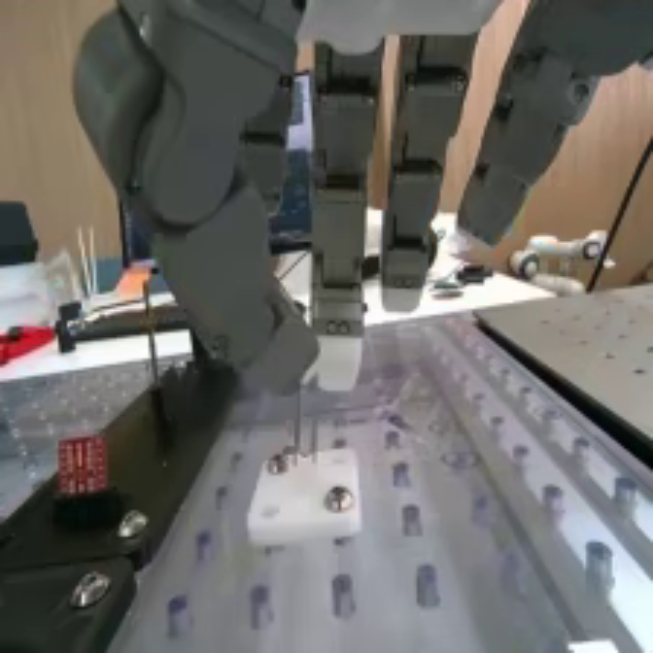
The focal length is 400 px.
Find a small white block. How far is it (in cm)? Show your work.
Pixel: (290, 505)
Edge pixels: (251, 504), (358, 491)
Size in the image = √((358 - 251)² + (504 - 491)²) = 108 px
Real size ≈ 3.8 cm
Distance from the camera = focal length · real size / size in the image = 400 · 3.8 / 108 = 14.1 cm
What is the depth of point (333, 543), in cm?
13.0
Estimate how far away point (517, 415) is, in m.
0.187
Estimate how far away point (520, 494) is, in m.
0.139
